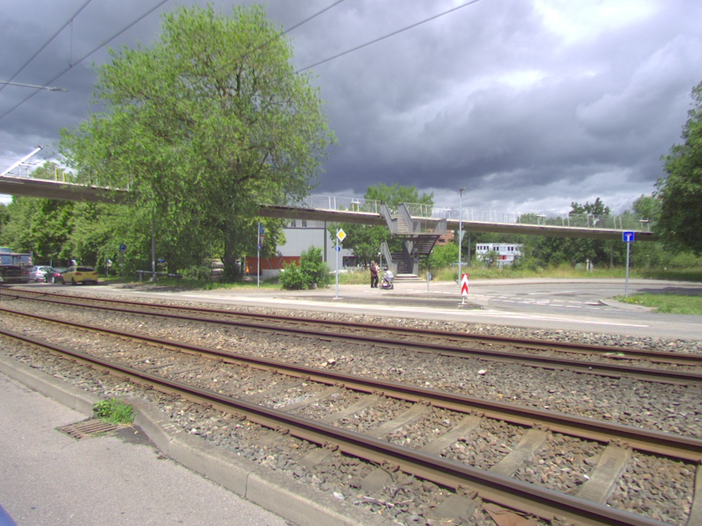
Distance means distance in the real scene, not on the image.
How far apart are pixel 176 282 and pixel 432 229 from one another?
21902 millimetres

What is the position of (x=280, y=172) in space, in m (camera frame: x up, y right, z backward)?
(5.94, -4.75, -31.13)

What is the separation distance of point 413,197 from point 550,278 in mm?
32942

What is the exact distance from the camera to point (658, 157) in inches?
1417

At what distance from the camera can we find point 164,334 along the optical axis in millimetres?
10116

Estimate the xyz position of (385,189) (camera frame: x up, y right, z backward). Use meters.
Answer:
(10.70, 5.17, -69.02)

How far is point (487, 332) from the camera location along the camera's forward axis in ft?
29.7

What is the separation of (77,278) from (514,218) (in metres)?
37.3

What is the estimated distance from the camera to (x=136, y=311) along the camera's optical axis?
1613 centimetres

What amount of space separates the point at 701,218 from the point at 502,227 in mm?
18745

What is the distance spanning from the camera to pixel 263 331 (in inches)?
396

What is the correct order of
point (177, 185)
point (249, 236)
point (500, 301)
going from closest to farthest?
point (500, 301), point (177, 185), point (249, 236)

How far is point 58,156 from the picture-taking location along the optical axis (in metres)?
27.5

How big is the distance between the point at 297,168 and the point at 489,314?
21.8 m

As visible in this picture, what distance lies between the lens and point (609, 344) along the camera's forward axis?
306 inches

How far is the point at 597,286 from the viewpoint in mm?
30578

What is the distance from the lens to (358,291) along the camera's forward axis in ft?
92.7

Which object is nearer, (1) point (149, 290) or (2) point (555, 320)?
(2) point (555, 320)

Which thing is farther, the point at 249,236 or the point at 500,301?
the point at 249,236

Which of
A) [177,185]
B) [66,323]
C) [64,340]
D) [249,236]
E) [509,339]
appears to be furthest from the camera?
[249,236]

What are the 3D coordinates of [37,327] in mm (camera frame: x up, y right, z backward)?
(-1706, -8612, -12589)

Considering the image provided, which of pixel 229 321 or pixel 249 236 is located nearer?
pixel 229 321

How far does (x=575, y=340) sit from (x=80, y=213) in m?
46.1
